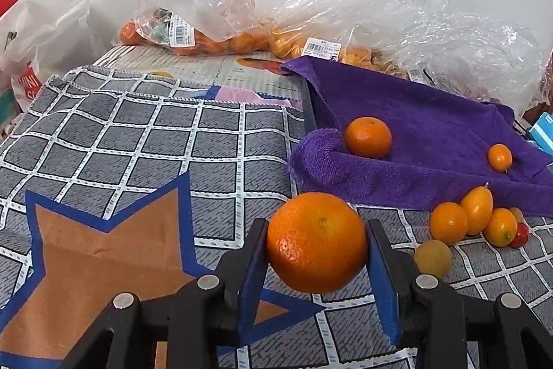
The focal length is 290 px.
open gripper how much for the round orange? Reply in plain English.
Somewhere near 3.7 centimeters.
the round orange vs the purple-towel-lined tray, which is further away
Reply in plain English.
The purple-towel-lined tray, by depth.
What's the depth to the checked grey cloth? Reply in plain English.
Roughly 20.5 centimeters from the viewpoint.
